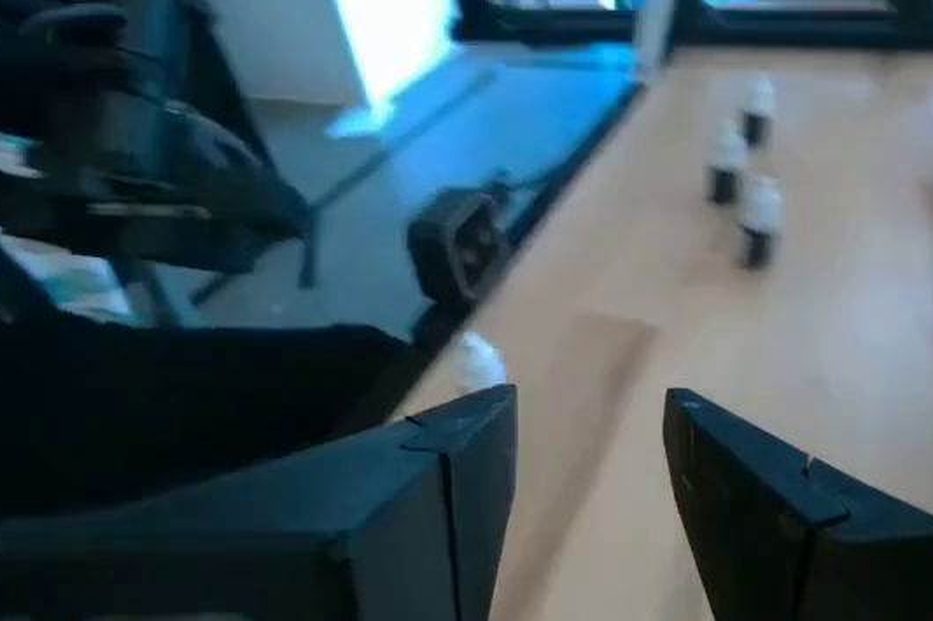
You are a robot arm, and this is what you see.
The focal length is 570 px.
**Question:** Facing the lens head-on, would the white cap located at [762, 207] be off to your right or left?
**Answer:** left

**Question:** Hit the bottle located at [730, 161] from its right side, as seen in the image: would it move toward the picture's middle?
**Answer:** yes

